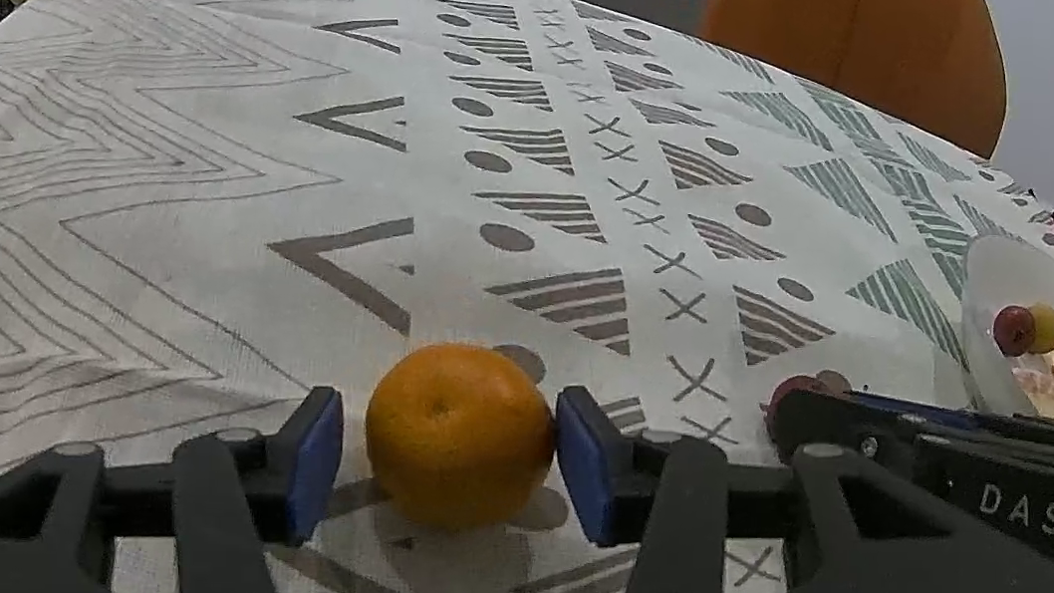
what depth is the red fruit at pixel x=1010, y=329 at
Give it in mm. roughly 275 millimeters
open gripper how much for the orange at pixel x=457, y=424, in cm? roughly 3.7 centimeters
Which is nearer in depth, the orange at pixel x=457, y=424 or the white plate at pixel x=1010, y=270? the orange
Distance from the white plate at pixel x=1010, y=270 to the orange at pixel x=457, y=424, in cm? roughly 32.5 centimeters
